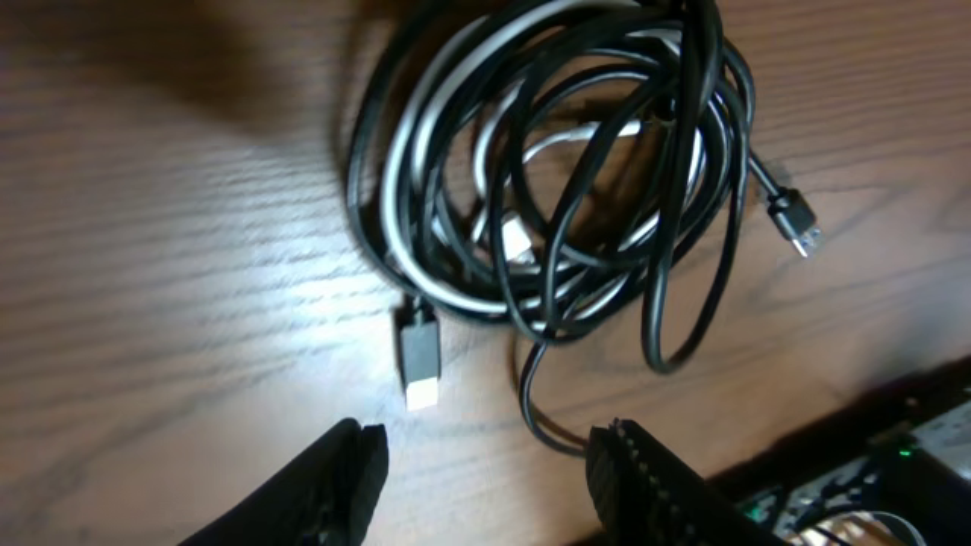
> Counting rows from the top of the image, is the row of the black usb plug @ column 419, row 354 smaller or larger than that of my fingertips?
smaller
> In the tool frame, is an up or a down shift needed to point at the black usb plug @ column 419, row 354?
down
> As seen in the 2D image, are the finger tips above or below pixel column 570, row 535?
above
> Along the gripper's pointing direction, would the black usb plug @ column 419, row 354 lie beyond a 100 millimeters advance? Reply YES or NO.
NO
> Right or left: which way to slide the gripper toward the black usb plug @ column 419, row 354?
left
